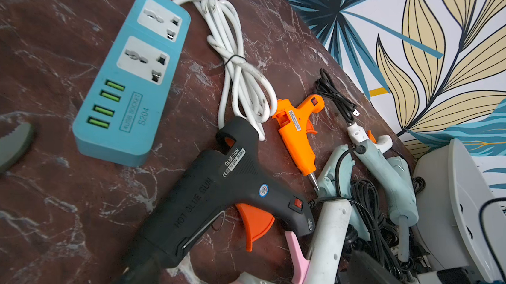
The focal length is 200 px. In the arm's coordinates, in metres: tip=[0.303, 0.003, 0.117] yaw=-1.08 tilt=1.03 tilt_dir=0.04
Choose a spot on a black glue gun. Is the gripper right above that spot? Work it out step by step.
Black glue gun: pixel (225, 179)
Spot straight below the gripper: (182, 252)
Offset right in the picture: about 0.017 m
Offset up in the picture: about 0.055 m
Picture right, in the arm's axes = (cos(yaw), sin(yaw)) = (cos(-1.08), sin(-1.08)) = (0.471, -0.882)
Picture up, in the arm's axes = (-sin(yaw), cos(yaw)) = (0.882, 0.471)
Move = offset right * picture right + offset up * picture up = 0.017 * (0.471, -0.882) + 0.055 * (0.882, 0.471) = (0.057, 0.011) m
New position = tip + move = (0.303, 0.003) + (0.057, 0.011) = (0.360, 0.014) m
Length of the move = sqrt(0.057^2 + 0.011^2) = 0.058 m
Lined up (within 0.02 m)? 0.058 >= 0.02, so no
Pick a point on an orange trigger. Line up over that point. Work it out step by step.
Orange trigger: pixel (257, 219)
Spot straight below the gripper: (182, 252)
Offset right in the picture: about 0.064 m
Offset up in the picture: about 0.028 m
Picture right, in the arm's axes = (cos(yaw), sin(yaw)) = (cos(-1.08), sin(-1.08)) = (0.471, -0.882)
Picture up, in the arm's axes = (-sin(yaw), cos(yaw)) = (0.882, 0.471)
Move = offset right * picture right + offset up * picture up = 0.064 * (0.471, -0.882) + 0.028 * (0.882, 0.471) = (0.055, -0.043) m
New position = tip + move = (0.303, 0.003) + (0.055, -0.043) = (0.358, -0.040) m
Length of the move = sqrt(0.055^2 + (-0.043)^2) = 0.070 m
Already lined up (within 0.02 m)? 0.070 >= 0.02, so no
